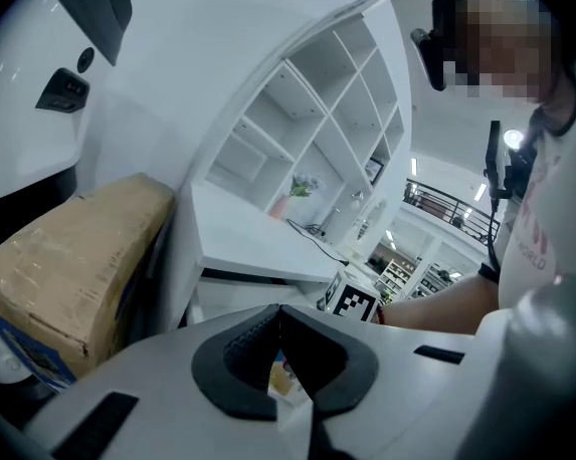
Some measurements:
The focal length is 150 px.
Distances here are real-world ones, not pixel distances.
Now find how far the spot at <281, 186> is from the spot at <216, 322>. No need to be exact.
Approximately 55cm.

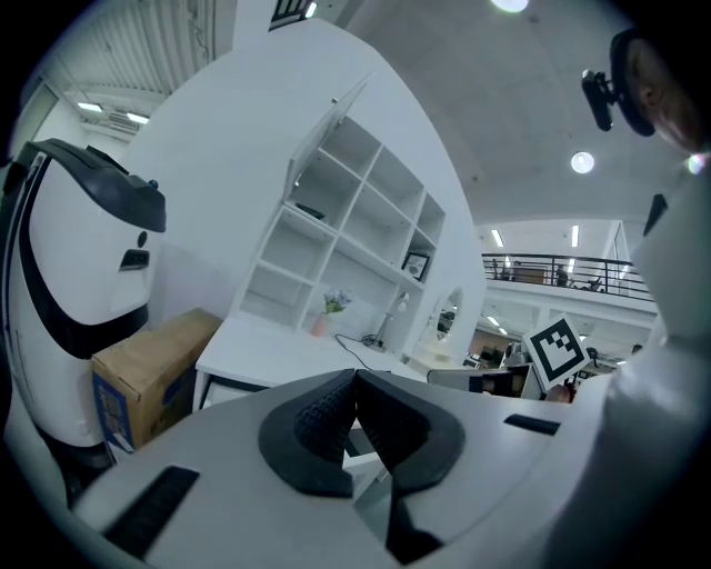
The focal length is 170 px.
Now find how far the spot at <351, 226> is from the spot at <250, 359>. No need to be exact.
Approximately 90cm.

